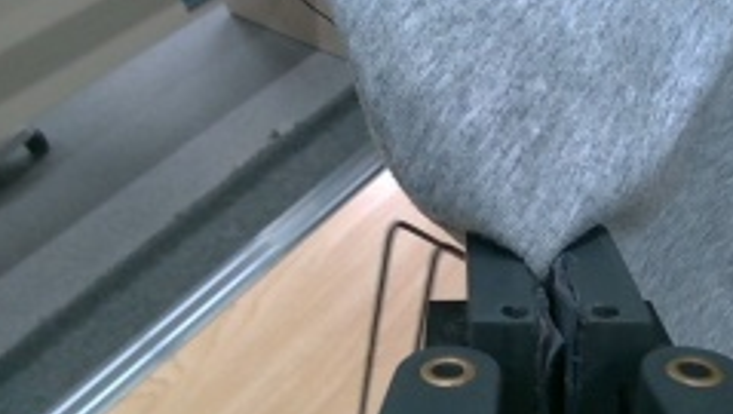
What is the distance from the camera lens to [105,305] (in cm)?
140.2

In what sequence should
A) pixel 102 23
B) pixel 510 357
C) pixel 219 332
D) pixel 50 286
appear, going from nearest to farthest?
pixel 510 357
pixel 219 332
pixel 102 23
pixel 50 286

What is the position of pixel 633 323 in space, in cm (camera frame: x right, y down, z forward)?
(3.2, 1.4, 7.7)

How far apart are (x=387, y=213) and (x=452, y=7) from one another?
18.08 inches

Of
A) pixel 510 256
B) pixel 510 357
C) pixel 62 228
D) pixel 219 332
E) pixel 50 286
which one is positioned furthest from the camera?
pixel 62 228

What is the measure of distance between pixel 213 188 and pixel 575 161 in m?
1.515

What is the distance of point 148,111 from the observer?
1841 millimetres

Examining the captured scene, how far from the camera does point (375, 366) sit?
1.508ft

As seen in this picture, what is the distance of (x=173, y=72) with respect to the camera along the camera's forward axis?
195.5cm

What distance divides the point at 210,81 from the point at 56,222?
0.538m

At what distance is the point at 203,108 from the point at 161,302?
61.1 cm

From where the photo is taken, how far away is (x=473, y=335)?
8.2 centimetres

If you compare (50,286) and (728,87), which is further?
(50,286)

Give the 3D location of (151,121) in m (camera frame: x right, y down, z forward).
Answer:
(-0.539, -0.218, 1.809)

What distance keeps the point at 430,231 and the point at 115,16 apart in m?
1.057

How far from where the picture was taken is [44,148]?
71.16 inches

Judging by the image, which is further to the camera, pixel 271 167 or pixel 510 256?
pixel 271 167

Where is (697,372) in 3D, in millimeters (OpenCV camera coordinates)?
(37, 18, 69)

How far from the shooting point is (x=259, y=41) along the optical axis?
77.90 inches

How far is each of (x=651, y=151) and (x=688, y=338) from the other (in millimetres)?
76

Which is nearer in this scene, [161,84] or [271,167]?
[271,167]

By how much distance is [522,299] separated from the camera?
8.6cm

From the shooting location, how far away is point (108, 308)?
139.6 centimetres
